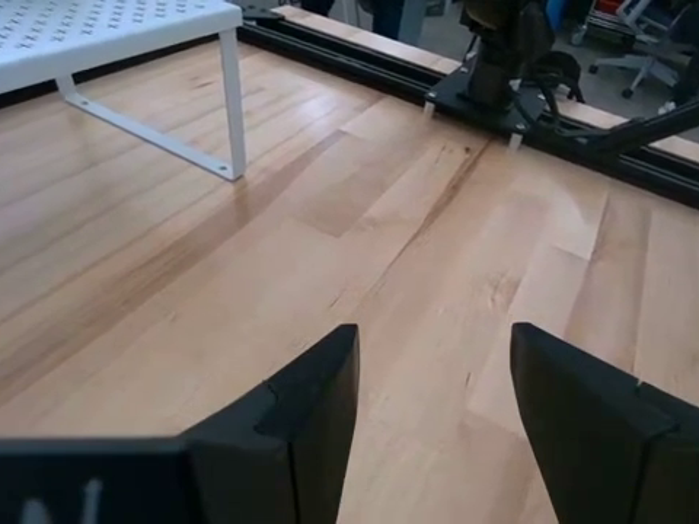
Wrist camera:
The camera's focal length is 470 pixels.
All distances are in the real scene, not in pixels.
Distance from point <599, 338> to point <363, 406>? Approximately 18.4 cm
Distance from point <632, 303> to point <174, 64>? Approximately 56.7 cm
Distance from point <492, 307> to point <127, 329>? Approximately 24.3 cm
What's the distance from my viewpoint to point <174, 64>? Approximately 59.2 cm
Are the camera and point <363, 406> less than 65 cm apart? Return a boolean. True
